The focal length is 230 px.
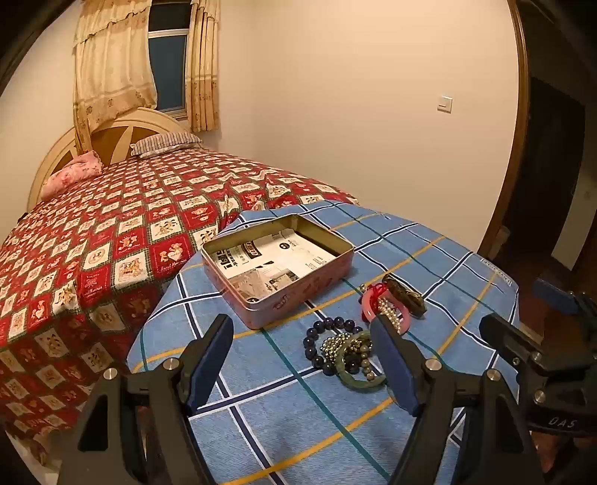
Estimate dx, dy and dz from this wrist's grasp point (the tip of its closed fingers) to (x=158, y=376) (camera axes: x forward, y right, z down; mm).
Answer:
(-67, -51, 8)

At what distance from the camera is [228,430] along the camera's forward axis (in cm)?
15.9

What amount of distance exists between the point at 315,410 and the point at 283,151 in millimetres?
2196

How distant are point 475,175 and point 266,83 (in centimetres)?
203.8

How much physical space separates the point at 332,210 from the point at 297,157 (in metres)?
1.60

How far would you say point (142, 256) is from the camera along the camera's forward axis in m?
0.39

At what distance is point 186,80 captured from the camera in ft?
4.92

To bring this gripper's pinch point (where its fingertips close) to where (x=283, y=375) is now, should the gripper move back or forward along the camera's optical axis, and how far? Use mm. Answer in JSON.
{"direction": "forward", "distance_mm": 92}

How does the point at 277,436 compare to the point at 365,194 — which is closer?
the point at 277,436

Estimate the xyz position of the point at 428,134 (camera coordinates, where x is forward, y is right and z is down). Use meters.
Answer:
(1.059, 0.755, -0.723)

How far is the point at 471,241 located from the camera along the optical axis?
1.11 m

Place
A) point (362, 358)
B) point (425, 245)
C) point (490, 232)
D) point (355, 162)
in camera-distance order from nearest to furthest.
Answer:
point (362, 358) < point (425, 245) < point (490, 232) < point (355, 162)

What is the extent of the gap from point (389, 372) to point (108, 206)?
3.157 feet

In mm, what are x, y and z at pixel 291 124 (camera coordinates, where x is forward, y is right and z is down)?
(1824, -82, -1196)

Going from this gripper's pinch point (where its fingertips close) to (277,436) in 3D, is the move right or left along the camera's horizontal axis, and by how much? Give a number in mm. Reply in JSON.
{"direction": "left", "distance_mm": 21}

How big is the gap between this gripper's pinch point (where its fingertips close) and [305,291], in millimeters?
175

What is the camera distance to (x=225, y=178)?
79.0 centimetres

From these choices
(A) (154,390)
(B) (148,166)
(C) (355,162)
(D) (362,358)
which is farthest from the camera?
(C) (355,162)

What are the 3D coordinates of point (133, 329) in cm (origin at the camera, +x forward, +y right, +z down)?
(38.4, -36.3, 15.7)

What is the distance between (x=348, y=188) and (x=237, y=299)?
1588 mm

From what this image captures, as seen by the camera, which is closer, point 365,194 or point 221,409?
point 221,409

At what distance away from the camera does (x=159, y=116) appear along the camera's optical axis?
1.54 meters

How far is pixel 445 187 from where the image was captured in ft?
3.68

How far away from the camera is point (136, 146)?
1.38 meters

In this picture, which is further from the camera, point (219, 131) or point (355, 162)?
point (219, 131)

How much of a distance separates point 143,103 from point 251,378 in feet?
7.80

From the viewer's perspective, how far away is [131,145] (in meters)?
1.47
